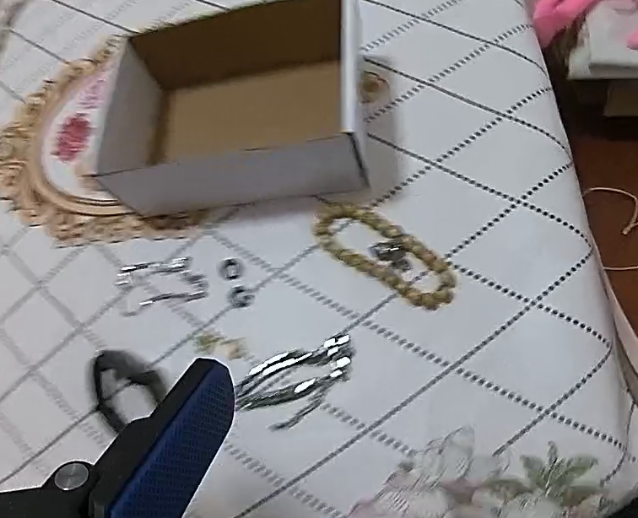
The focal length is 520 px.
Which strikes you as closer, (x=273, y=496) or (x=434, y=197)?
(x=273, y=496)

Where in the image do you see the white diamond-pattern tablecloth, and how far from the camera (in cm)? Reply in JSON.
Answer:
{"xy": [506, 165], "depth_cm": 32.6}

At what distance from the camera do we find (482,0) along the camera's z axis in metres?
0.374

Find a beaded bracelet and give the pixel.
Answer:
(384, 254)

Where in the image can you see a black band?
(122, 385)

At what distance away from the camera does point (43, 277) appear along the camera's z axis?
38.7cm

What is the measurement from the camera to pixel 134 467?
81 millimetres

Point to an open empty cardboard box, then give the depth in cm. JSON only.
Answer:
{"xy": [240, 115], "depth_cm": 38.5}

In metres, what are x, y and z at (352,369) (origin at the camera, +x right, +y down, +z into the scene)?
(0.019, 0.067, 0.312)

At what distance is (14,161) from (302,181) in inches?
12.24

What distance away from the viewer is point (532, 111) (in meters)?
0.332

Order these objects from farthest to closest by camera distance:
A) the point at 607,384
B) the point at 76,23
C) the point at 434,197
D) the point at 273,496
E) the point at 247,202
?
the point at 76,23 > the point at 247,202 > the point at 434,197 > the point at 273,496 > the point at 607,384

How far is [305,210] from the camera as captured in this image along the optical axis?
0.351 metres

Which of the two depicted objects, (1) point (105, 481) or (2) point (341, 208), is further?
(2) point (341, 208)

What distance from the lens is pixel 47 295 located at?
0.381 meters

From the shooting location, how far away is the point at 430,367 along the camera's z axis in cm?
30.1

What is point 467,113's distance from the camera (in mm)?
346

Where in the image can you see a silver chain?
[160,283]

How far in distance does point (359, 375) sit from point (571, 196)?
0.180m

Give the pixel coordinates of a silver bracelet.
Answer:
(295,372)

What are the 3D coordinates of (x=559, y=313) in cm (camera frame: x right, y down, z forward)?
(14.3, 3.5, 28.9)

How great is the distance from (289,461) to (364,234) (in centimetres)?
15.2

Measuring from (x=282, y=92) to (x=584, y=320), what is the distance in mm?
268
